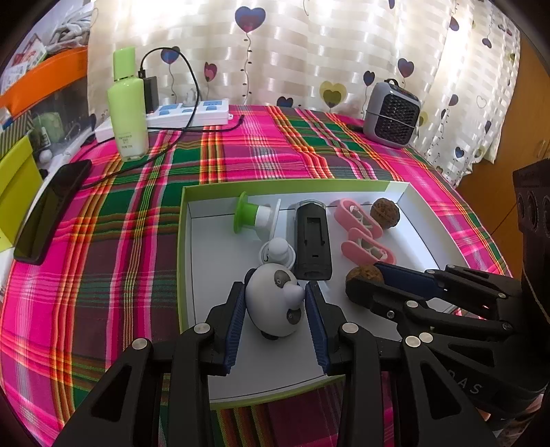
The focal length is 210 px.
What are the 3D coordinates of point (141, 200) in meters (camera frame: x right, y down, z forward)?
(-0.131, -0.033, 0.178)

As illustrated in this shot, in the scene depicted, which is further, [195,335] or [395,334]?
[395,334]

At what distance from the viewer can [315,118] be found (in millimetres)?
394

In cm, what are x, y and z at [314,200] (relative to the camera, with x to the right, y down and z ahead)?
(3.3, -2.8, 17.3)

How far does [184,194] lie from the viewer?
0.466ft

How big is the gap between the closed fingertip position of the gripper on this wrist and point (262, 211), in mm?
56

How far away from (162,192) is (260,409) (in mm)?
202

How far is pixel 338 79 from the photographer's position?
0.411 meters

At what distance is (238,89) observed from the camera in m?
0.388

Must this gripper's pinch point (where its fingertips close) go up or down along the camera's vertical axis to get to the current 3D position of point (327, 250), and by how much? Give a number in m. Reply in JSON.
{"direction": "up", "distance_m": 0.023}

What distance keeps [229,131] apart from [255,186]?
18.5cm

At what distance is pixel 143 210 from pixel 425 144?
2.711ft

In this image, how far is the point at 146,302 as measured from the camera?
120 millimetres

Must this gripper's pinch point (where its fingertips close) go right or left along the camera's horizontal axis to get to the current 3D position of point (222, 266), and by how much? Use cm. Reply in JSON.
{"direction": "left", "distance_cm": 3.7}

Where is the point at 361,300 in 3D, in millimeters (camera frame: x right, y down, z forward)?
(56, 42, 124)

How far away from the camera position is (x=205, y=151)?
0.801 ft

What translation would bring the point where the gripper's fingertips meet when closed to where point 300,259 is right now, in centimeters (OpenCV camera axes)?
(1.7, -1.8, 1.2)

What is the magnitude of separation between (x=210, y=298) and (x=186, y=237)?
46 mm

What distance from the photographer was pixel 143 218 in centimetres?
16.5

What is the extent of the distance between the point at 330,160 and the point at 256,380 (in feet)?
0.855

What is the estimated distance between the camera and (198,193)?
0.503ft

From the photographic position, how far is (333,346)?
0.229 feet

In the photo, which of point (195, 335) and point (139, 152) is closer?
point (195, 335)

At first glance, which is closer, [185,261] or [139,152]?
[185,261]

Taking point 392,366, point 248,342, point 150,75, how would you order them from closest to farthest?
1. point 392,366
2. point 248,342
3. point 150,75

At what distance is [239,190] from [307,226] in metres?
0.060

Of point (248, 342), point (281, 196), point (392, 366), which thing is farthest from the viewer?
point (281, 196)
